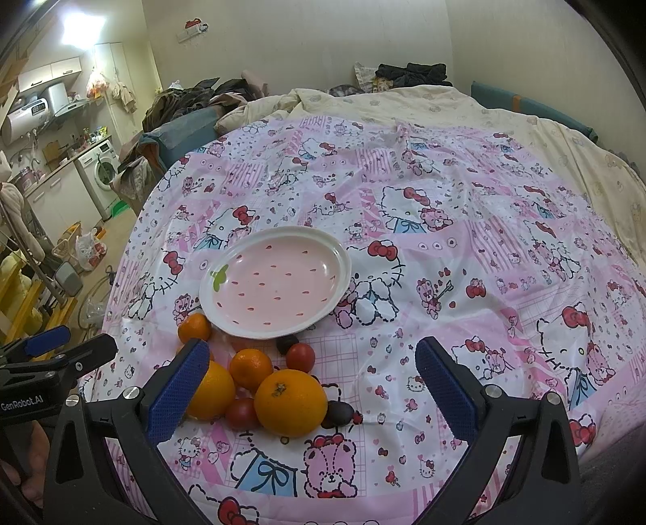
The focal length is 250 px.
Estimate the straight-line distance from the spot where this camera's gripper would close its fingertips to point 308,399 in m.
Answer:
0.084

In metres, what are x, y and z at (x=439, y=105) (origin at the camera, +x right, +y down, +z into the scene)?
(0.601, -0.778, 0.880)

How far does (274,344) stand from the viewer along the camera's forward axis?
26.4cm

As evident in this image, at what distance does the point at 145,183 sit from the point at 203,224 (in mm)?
529

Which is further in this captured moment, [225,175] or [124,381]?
[225,175]

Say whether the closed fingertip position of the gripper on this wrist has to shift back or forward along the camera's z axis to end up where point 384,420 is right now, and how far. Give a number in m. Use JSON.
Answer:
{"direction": "forward", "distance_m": 0.048}

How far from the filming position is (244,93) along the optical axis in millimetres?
1044

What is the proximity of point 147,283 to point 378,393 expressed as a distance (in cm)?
34.9

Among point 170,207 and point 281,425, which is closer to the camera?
point 281,425

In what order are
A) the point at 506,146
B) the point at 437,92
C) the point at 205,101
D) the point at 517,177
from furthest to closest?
1. the point at 437,92
2. the point at 205,101
3. the point at 506,146
4. the point at 517,177

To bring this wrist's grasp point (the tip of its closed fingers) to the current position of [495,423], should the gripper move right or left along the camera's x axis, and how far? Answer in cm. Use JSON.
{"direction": "right", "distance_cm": 5.0}

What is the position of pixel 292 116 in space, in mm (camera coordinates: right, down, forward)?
(-72, -549, 777)

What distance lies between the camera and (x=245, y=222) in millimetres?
432

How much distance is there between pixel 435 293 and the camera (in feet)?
0.914

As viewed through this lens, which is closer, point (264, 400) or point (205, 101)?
point (264, 400)

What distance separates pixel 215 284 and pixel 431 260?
29.0 centimetres

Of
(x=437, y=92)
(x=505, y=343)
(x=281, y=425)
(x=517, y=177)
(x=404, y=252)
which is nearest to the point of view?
(x=281, y=425)

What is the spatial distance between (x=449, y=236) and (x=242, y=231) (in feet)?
1.081

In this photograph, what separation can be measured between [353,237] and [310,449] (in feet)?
0.948

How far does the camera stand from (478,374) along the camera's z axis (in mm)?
185

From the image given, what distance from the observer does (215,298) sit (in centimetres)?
30.4

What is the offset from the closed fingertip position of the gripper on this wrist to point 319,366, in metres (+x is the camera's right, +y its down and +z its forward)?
(0.005, 0.061, 0.107)

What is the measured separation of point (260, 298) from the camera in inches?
12.55

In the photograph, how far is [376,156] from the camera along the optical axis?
1.726ft

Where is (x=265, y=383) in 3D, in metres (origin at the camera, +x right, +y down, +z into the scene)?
(-0.040, 0.097, 0.194)

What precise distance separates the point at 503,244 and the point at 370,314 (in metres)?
0.235

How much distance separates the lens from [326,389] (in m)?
0.218
